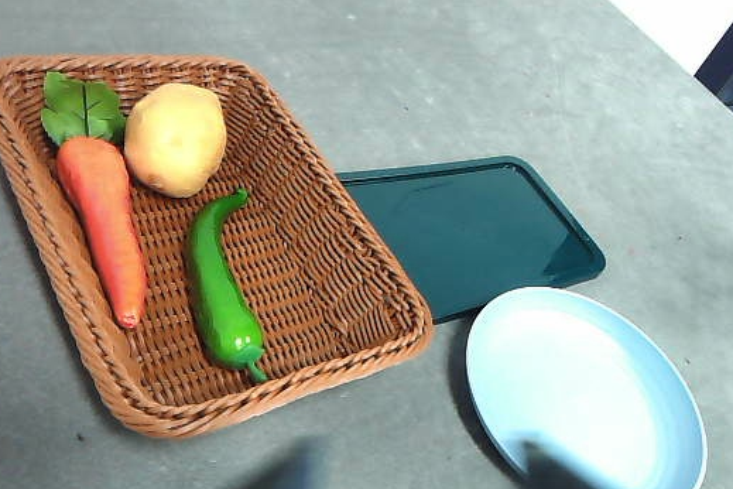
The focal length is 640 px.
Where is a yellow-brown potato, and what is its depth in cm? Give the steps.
Pixel: (175, 139)
Opposite edges: (175, 84), (175, 197)
Apparent size = 197 − 84 = 113 px
Physical size ≈ 8.1 cm
Depth = focal length × physical size ÷ apparent size = 640 × 8.1 ÷ 113 = 45.9 cm
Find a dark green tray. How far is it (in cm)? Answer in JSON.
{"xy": [471, 232], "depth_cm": 57.3}
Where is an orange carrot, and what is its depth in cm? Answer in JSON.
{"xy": [102, 222], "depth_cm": 38.8}
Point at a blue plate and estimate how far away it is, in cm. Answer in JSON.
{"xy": [583, 395], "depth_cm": 50.2}
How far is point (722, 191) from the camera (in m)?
0.812
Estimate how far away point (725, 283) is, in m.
0.683
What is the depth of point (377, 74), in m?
0.687
